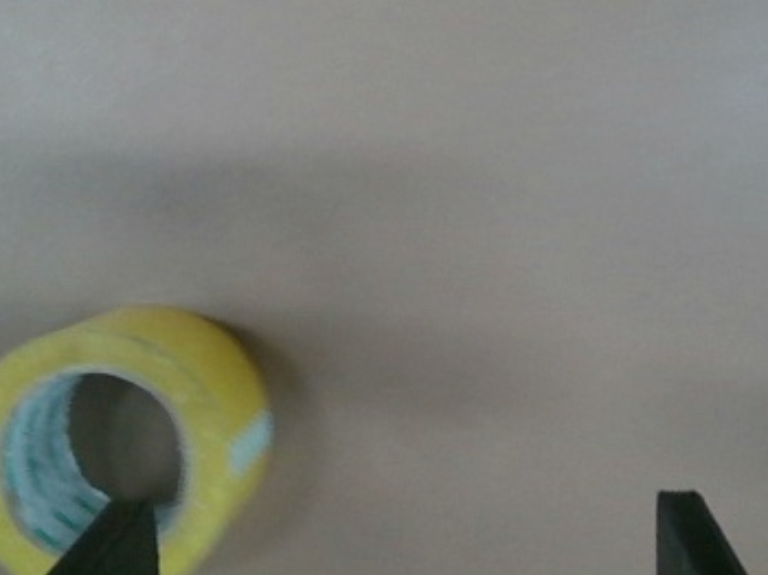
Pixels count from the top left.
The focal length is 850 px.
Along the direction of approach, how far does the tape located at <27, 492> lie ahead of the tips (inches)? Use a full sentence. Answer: Along the tool axis, the tape located at <27, 492> sits beyond the tool tip by 6.3 in.
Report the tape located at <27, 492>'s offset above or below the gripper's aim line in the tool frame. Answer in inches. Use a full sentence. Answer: The up/down offset of the tape located at <27, 492> from the tool axis, in the gripper's frame, is 2.9 in down.
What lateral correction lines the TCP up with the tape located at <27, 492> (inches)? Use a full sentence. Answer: For the fingers to line up with the tape located at <27, 492>, the hand should shift 6.2 in left.
